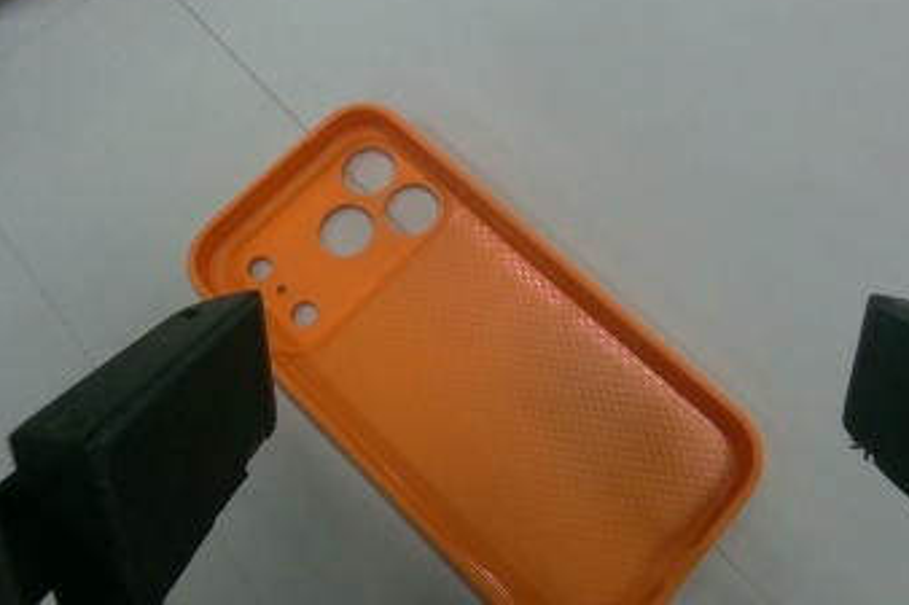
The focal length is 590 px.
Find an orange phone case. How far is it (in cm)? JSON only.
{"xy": [471, 391], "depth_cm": 15.8}
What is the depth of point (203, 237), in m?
0.167
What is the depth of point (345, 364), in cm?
16.2
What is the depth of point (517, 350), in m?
0.161
